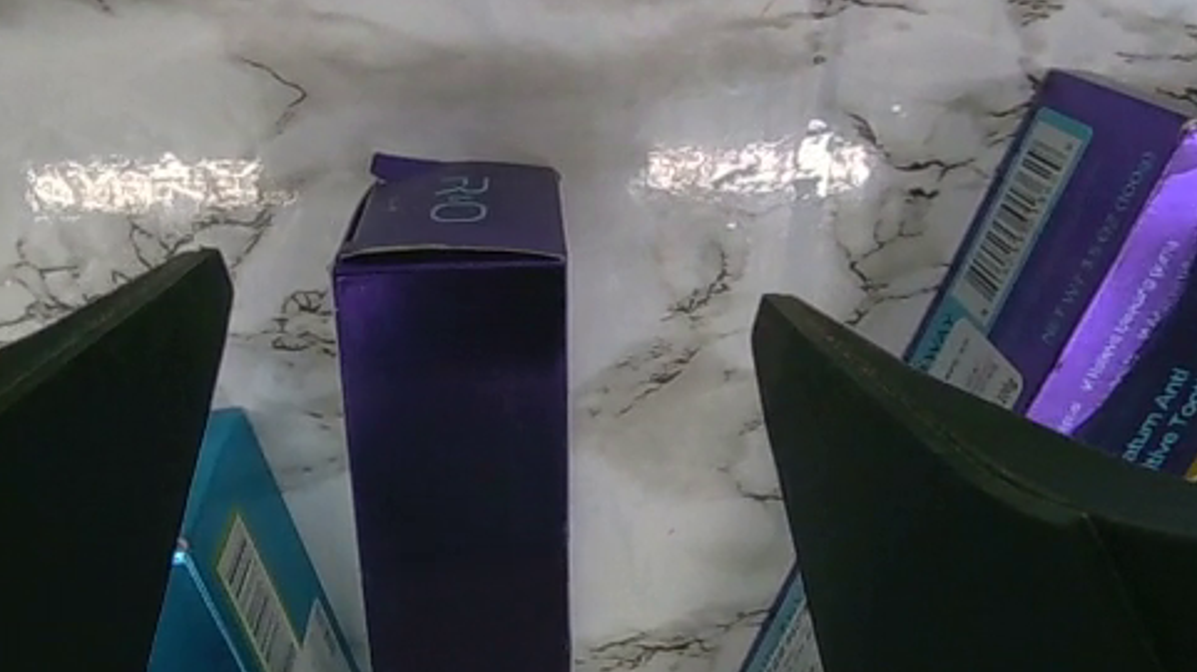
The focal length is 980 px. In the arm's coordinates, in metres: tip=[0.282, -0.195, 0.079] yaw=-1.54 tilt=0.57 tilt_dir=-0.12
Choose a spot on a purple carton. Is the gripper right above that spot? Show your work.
Purple carton: at (451, 257)
Spot straight below the gripper: (475, 277)
Error right in the picture: about -0.004 m
Error up in the picture: about 0.003 m
Picture right, in the arm's axes = (cos(yaw), sin(yaw)) = (cos(-1.54), sin(-1.54)) = (0.031, -1.000)
Picture up, in the arm's axes = (-sin(yaw), cos(yaw)) = (1.000, 0.031)
Move = error right * picture right + error up * picture up = -0.004 * (0.031, -1.000) + 0.003 * (1.000, 0.031) = (0.003, 0.004) m
New position = tip + move = (0.282, -0.195) + (0.003, 0.004) = (0.285, -0.191) m
Length of the move = sqrt(0.003^2 + 0.004^2) = 0.005 m
Lined up (within 0.02 m)? 0.005 < 0.02, so yes
